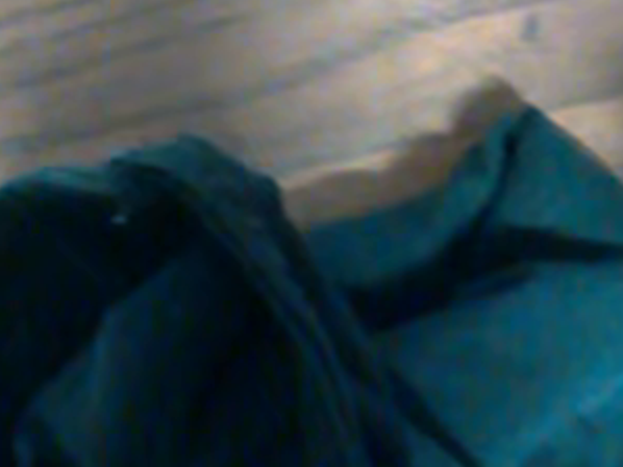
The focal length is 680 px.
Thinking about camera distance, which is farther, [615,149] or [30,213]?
[615,149]

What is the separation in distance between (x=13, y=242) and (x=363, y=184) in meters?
0.08

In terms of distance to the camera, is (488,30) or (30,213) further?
(488,30)

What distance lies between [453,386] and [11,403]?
0.09 metres

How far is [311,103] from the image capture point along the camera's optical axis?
15.3 centimetres

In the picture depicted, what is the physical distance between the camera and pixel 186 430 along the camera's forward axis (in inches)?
5.02

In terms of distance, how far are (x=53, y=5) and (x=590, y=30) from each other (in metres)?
0.12

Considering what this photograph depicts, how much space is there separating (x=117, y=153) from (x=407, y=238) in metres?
0.07

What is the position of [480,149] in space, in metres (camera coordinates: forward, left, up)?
(0.156, -0.037, 0.018)

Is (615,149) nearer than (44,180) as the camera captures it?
No

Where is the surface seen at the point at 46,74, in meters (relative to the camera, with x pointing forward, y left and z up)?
(0.144, 0.058, 0.034)

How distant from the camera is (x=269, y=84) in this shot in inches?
5.97

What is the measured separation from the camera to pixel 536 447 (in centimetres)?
14.1

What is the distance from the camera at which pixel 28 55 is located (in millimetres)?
143

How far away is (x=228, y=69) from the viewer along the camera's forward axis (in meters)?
0.15

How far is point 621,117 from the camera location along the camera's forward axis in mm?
165

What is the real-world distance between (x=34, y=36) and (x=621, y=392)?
146 mm

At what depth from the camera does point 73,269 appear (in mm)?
137

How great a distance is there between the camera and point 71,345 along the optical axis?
5.33 inches

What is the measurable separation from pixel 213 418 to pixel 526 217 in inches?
3.10

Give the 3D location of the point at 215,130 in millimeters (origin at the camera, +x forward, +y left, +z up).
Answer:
(149, 21, 22)
